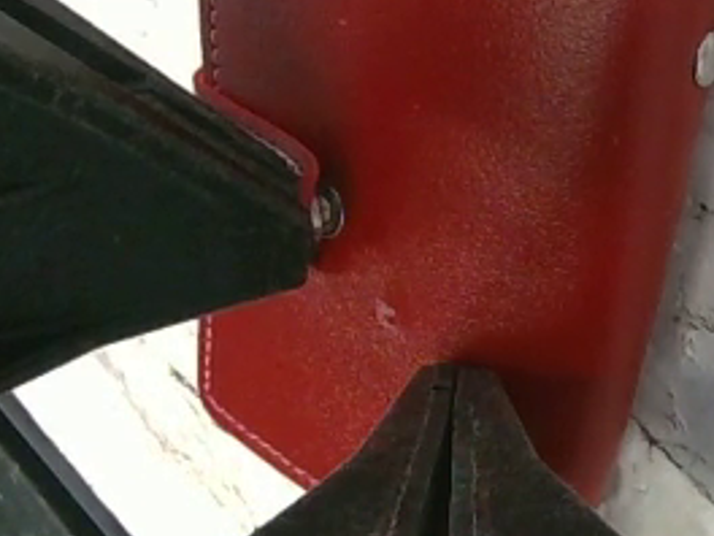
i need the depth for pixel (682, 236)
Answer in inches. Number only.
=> 5.4
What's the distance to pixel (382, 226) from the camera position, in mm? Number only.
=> 148
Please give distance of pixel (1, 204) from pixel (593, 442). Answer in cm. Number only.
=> 8.0
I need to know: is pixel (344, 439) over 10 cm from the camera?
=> Yes.
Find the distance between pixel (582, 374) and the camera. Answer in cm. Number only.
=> 13.7
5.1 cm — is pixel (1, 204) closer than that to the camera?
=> No.
